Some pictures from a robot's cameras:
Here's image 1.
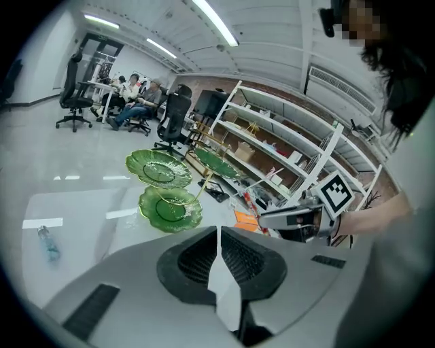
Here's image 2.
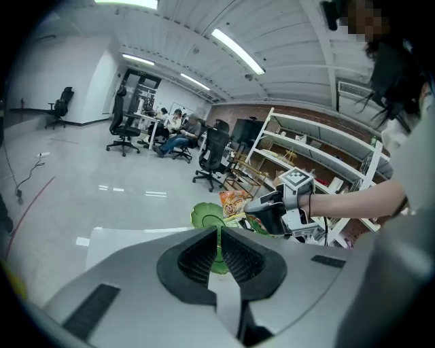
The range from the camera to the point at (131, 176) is 1.15 m.
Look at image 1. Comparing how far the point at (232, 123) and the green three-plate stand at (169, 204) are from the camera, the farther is the point at (232, 123).
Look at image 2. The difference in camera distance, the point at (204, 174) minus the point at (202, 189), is 0.27 m.
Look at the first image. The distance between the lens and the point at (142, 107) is 1.54 m.
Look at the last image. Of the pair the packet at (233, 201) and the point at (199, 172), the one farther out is the point at (199, 172).
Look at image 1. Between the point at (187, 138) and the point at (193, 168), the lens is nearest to the point at (187, 138).
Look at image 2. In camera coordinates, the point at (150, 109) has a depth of 1.77 m.
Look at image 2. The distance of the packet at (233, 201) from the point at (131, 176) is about 1.50 m.
